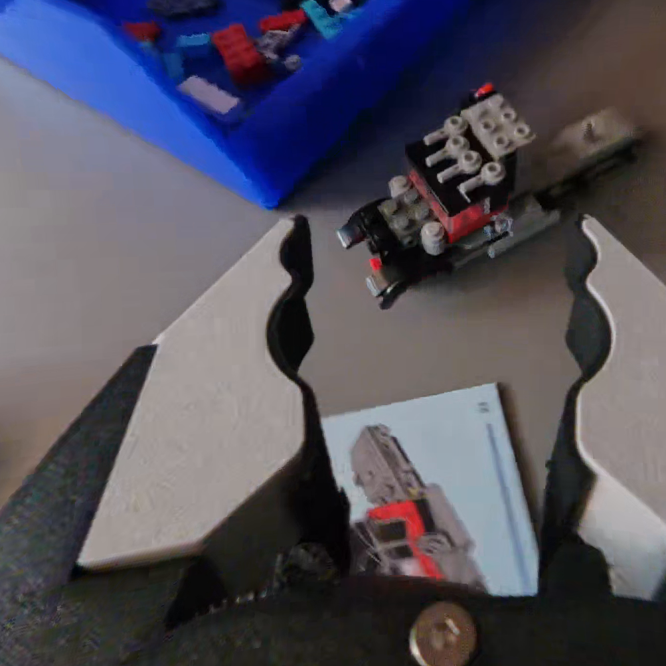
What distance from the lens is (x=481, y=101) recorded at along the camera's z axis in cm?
17.3

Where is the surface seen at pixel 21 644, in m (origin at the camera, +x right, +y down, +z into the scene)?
(-0.029, 0.030, 0.065)

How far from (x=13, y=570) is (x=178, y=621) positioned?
2.1 centimetres

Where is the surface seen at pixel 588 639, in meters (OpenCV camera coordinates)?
(0.025, 0.028, 0.049)

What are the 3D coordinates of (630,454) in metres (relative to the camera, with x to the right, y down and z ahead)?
(0.040, 0.016, 0.067)

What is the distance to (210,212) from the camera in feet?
0.807

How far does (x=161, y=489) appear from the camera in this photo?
0.076m

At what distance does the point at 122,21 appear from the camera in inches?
12.07

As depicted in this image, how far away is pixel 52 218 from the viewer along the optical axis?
0.870ft

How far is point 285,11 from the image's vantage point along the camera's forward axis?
27.7cm

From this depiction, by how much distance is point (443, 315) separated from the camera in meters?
0.200

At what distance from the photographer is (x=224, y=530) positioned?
0.070 metres

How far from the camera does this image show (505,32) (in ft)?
0.804
